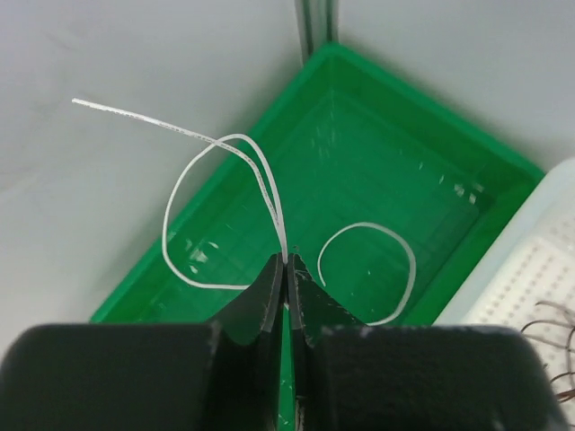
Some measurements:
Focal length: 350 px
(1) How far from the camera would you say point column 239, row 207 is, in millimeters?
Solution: 390 millimeters or so.
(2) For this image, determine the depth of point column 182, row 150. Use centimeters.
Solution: It's about 31.3 centimeters away.
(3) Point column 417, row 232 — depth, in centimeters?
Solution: Its depth is about 35.7 centimeters.
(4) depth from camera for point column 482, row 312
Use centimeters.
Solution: 33.0 centimeters.
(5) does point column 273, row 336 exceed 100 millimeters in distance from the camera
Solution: nope
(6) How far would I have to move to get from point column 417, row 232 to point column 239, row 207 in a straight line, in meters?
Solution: Roughly 0.192 meters.
